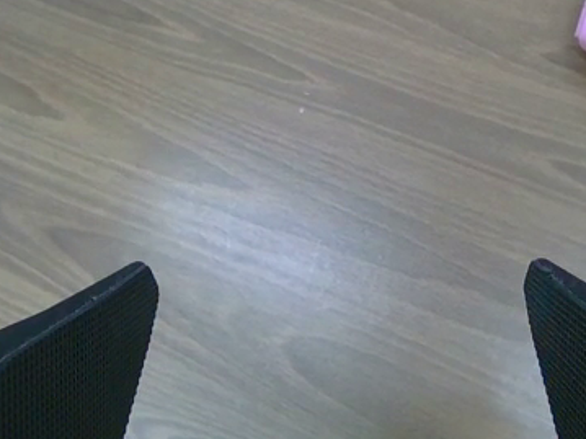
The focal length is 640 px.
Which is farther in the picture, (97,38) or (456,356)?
(97,38)

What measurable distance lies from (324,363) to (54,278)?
16.4 cm

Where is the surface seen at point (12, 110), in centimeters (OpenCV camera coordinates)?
(-17.6, -6.9, 42.0)

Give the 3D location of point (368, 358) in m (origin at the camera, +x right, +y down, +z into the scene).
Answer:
(0.038, 0.068, 0.318)

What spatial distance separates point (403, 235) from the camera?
33.0 cm

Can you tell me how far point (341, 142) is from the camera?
35.4 centimetres

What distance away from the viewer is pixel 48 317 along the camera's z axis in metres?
0.116

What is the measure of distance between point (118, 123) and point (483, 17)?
225 millimetres

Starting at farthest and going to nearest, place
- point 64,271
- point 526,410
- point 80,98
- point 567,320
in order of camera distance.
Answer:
point 80,98, point 64,271, point 526,410, point 567,320

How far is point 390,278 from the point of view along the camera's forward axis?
12.83 inches

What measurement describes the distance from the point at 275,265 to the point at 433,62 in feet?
0.469

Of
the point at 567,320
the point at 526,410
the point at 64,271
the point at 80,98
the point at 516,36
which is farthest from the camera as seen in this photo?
the point at 80,98

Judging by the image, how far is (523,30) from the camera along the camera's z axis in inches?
13.53

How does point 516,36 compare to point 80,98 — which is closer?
point 516,36

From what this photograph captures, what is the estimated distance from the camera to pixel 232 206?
1.184 feet

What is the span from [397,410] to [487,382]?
0.147 ft

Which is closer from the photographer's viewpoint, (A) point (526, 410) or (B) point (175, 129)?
(A) point (526, 410)

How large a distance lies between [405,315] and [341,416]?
0.189ft

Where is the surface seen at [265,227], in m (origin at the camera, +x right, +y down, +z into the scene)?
(-0.014, 0.004, 0.352)

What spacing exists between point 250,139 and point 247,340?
11.3 centimetres

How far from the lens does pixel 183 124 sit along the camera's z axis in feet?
1.260

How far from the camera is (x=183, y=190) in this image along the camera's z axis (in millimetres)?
372

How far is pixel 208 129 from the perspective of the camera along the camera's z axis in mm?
379
